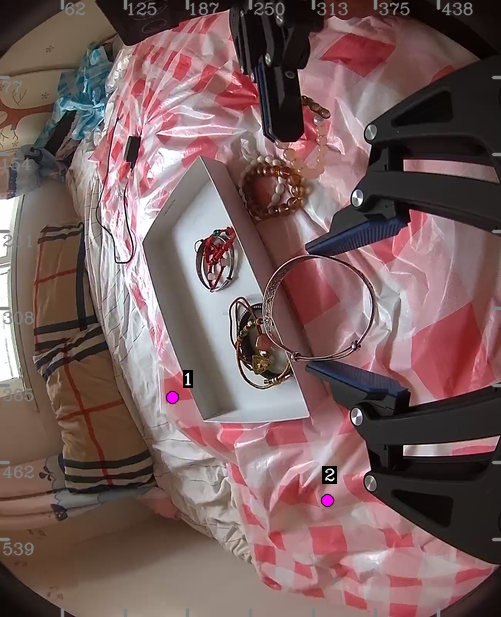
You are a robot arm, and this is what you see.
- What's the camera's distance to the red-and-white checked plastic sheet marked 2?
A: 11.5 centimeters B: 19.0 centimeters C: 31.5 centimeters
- B
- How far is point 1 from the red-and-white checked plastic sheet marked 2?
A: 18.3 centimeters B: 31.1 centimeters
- B
